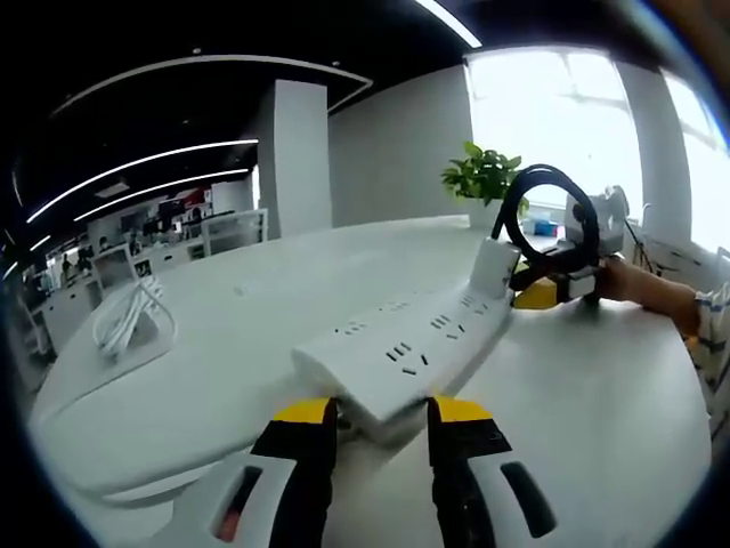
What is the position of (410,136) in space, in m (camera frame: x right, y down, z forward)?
(0.402, -1.755, 2.394)

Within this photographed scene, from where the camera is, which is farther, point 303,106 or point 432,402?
point 303,106

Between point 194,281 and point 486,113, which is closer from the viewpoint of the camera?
point 194,281

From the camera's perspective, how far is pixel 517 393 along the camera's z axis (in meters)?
0.13

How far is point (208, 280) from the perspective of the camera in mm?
427

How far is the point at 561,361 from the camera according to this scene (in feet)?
0.48

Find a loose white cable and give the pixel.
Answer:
(128, 319)

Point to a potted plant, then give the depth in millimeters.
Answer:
(483,176), 756 millimeters

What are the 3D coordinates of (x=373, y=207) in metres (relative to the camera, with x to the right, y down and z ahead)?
(-0.025, -1.088, 3.148)

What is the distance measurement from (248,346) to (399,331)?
0.486ft

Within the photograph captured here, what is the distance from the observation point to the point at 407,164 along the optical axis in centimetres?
256.3

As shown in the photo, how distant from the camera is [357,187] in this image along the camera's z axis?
10.688 ft

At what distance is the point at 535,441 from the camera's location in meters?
0.09

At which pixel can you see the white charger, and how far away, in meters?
(494, 267), 0.198 meters

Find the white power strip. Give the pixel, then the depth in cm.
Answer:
(404, 349), 13.4 cm

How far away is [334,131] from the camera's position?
127.87 inches

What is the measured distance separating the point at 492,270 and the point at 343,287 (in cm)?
20.5

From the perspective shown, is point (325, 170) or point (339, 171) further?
point (339, 171)

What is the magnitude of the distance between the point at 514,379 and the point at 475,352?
0.04m

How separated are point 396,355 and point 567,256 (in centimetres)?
23.5

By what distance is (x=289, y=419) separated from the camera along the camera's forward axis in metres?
0.08

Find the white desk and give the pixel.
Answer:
(605,389)
